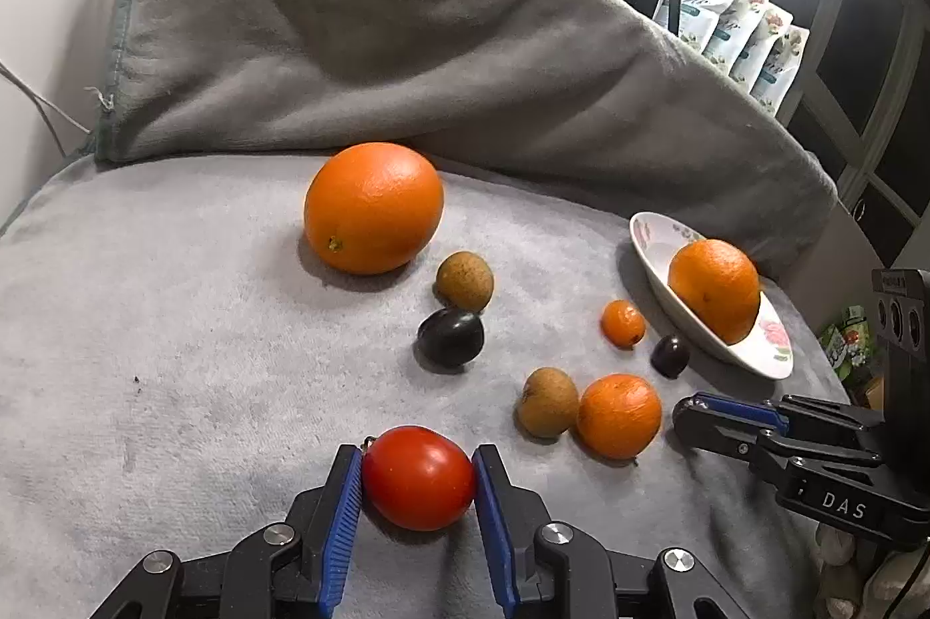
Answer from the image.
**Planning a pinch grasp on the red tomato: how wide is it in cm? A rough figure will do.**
3 cm

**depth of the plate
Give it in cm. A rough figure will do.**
24 cm

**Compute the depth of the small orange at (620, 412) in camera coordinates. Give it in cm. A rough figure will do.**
15 cm

